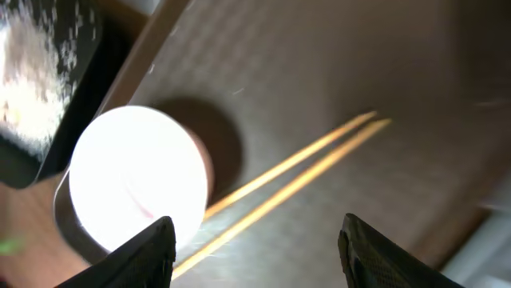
The chopsticks lie to the gripper's right.
For a straight-on approach to the brown tray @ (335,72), shift the end effector 68 mm right and 35 mm up.
From the fingertips, the distance to the white bowl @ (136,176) comes to 195 mm.
Along the tool axis, the brown tray sits beyond the tool tip by 150 mm.
